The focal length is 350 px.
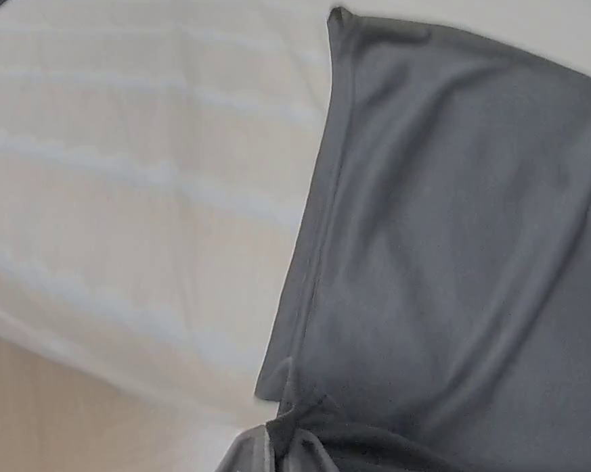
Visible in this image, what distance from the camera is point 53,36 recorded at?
0.28m

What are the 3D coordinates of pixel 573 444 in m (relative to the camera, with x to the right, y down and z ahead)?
(0.141, 0.101, 0.131)

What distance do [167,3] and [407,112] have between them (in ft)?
0.89

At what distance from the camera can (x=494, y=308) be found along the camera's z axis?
0.517 feet

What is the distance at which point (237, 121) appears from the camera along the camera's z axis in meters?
0.22

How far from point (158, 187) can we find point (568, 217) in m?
0.24

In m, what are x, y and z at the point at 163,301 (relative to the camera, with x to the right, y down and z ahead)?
(-0.064, 0.031, 0.163)

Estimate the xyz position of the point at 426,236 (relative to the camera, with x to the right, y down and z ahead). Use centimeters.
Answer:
(6.7, 0.0, 17.7)

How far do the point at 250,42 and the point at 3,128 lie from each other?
8.14 inches

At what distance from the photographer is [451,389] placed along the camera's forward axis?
0.14 m

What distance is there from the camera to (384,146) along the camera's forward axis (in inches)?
8.21

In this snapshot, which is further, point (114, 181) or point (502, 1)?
point (502, 1)

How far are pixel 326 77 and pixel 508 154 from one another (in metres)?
0.14

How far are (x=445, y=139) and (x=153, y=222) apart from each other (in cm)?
18.4

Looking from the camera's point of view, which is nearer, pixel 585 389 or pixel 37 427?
pixel 585 389

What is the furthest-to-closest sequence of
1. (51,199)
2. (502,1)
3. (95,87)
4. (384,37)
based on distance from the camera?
(502,1) > (384,37) > (95,87) > (51,199)

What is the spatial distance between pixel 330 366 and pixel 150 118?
0.19 meters

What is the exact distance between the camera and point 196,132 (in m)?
0.21

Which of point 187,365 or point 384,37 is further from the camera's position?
point 384,37

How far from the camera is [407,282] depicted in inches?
6.46

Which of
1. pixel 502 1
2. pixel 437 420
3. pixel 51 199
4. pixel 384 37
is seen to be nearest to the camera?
pixel 437 420

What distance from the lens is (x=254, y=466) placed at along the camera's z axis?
0.220ft

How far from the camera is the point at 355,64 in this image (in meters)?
0.26
